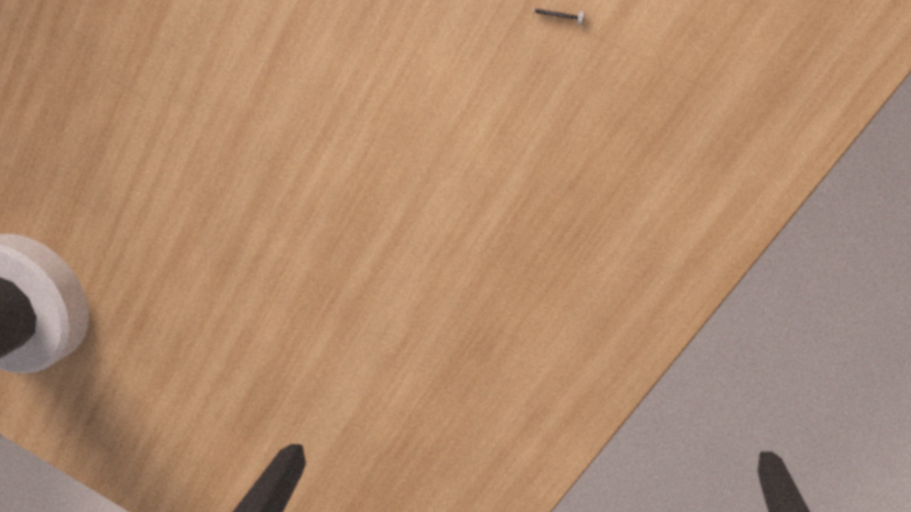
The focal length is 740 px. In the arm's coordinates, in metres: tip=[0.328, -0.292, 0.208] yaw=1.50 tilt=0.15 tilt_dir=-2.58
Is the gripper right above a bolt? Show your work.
Bolt: pixel (561, 14)
Going straight down, the gripper lands at: (624, 125)
Error right in the picture ≈ -0.033 m
Error up in the picture ≈ 0.058 m
Picture right, in the arm's axes = (cos(yaw), sin(yaw)) = (cos(1.50), sin(1.50)) = (0.071, 0.997)
Picture up, in the arm's axes = (-sin(yaw), cos(yaw)) = (-0.997, 0.071)
Move = error right × picture right + error up × picture up = -0.033 × (0.071, 0.997) + 0.058 × (-0.997, 0.071) = (-0.060, -0.029) m
Goal = tip + move = (0.328, -0.292) + (-0.060, -0.029) = (0.268, -0.321) m
Length of the move = √((-0.060)² + (-0.029)²) = 0.067 m
Lined up (within 0.02 m)? 0.067 ≥ 0.02, so no
